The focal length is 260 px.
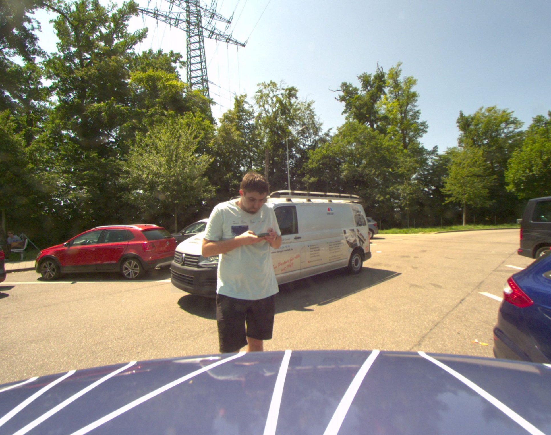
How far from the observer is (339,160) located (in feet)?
97.4

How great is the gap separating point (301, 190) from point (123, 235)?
2150cm

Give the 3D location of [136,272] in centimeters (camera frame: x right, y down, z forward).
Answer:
(-359, 145, 698)

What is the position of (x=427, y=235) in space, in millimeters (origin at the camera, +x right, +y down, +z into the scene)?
(11452, 1391, 18708)

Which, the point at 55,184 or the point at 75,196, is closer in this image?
the point at 55,184

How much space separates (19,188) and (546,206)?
19.9 metres

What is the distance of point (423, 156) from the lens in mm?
37522

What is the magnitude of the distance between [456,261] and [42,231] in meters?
25.3

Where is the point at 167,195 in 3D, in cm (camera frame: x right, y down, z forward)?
(-680, -139, 1705)

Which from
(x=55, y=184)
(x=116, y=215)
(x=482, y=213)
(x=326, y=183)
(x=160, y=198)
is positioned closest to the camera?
(x=55, y=184)

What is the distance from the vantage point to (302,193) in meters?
26.9

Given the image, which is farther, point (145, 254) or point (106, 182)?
point (106, 182)

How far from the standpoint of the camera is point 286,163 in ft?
95.8

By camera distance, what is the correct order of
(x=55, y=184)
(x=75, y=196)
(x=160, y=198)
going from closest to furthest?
(x=55, y=184)
(x=160, y=198)
(x=75, y=196)

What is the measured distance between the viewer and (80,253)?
7.28 m

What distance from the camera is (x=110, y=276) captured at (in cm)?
708

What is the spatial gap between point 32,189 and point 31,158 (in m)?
1.53

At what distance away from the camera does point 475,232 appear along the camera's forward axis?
20.3m

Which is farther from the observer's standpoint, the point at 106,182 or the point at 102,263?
the point at 106,182

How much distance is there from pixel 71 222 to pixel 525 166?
131 feet

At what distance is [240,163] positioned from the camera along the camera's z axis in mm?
25278

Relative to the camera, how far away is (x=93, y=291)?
6.67m

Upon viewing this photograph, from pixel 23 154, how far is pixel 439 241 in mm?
23002
